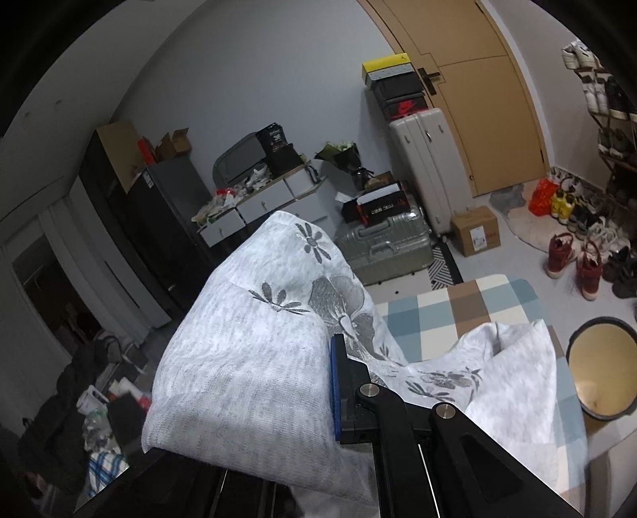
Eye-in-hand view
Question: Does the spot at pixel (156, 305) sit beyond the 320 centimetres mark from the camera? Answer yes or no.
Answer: No.

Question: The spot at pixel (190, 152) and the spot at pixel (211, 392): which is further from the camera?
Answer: spot at pixel (190, 152)

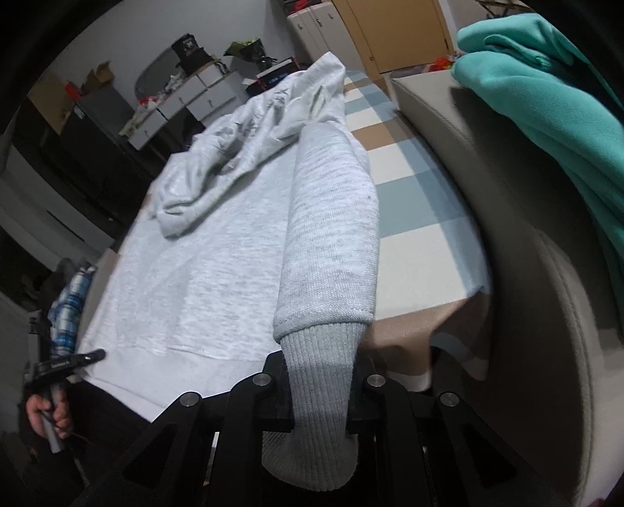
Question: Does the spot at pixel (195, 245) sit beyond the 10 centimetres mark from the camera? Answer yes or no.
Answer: Yes.

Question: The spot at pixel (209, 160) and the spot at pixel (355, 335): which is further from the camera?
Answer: spot at pixel (209, 160)

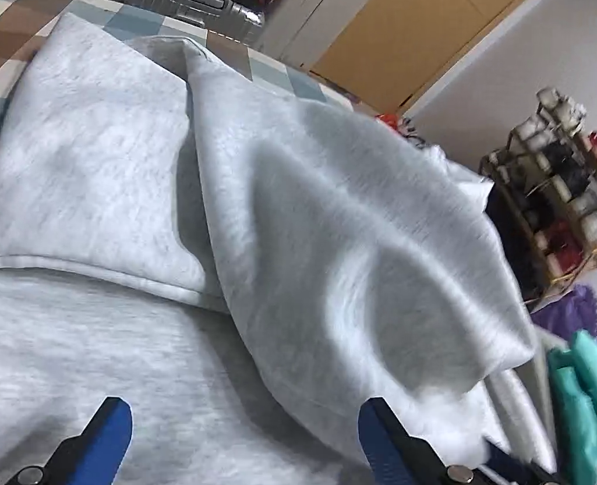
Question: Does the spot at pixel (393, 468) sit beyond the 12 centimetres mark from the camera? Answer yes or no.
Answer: No.

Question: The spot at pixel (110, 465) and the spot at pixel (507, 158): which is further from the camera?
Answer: spot at pixel (507, 158)

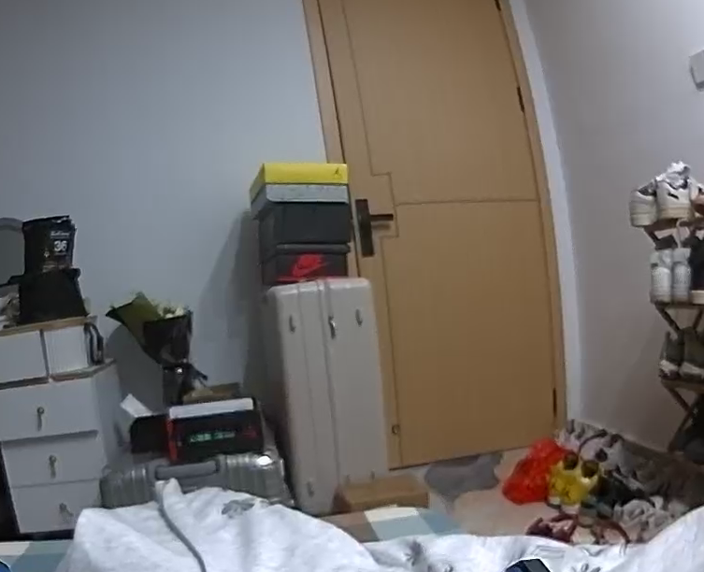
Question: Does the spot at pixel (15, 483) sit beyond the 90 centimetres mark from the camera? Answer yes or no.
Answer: Yes.

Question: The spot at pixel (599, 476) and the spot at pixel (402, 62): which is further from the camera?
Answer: spot at pixel (402, 62)

